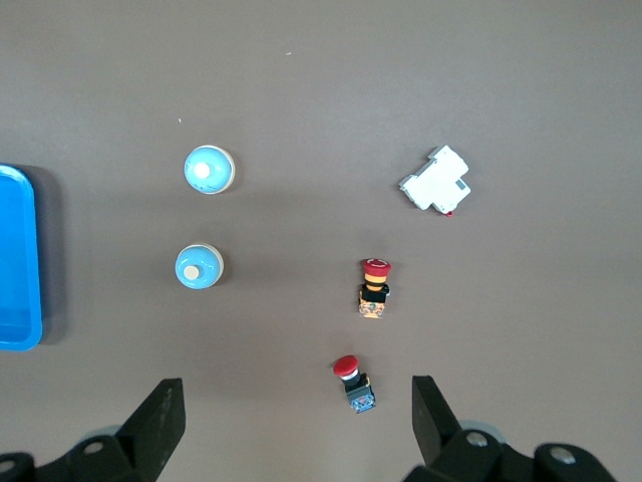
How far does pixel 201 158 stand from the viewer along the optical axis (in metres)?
0.482

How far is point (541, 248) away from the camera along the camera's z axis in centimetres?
54.0

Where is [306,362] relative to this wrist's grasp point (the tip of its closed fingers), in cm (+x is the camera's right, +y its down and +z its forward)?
(-1.5, 11.9, 41.8)

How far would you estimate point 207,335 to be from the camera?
57.6 cm

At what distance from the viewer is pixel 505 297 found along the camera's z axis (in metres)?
0.556

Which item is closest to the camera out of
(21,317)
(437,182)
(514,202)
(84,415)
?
(437,182)

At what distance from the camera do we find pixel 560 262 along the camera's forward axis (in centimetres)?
54.4

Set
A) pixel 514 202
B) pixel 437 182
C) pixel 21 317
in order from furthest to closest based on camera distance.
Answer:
1. pixel 21 317
2. pixel 514 202
3. pixel 437 182

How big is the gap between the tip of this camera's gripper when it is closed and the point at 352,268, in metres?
0.392

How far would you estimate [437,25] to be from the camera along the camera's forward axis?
484 mm

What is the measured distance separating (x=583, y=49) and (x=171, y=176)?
22.05 inches

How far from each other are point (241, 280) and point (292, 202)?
13.5cm

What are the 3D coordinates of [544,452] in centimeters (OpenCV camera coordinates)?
(5.6, 5.3, 9.7)

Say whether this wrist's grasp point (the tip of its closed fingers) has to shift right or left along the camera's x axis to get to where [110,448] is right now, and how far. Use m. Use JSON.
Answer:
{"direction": "left", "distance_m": 0.047}

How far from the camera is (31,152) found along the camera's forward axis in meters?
0.524

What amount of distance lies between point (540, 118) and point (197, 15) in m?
0.461

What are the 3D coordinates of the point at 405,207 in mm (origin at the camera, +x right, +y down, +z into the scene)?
(113, -48, 532)

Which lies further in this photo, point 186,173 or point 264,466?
point 264,466

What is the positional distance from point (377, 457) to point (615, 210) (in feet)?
1.657

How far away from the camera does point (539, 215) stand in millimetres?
531

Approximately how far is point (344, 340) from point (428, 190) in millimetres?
249

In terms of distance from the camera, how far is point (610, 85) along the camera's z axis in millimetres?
495

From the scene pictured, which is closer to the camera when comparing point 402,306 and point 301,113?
point 301,113

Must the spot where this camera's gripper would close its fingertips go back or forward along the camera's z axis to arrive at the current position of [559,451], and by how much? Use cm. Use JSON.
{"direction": "back", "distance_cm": 6.9}

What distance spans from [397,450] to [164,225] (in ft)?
1.625

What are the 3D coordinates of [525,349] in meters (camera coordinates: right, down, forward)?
(0.299, 0.159, 0.572)

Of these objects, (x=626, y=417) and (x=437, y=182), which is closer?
(x=437, y=182)
